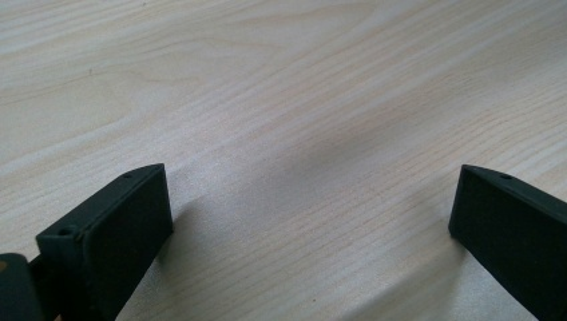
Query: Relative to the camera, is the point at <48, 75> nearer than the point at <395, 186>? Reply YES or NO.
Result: NO
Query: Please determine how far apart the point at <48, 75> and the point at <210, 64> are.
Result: 71 mm
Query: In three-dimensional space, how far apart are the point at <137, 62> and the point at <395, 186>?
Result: 122 mm
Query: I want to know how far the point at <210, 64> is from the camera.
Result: 129 mm
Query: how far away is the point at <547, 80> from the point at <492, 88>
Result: 25 mm
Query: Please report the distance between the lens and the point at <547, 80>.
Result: 125 mm
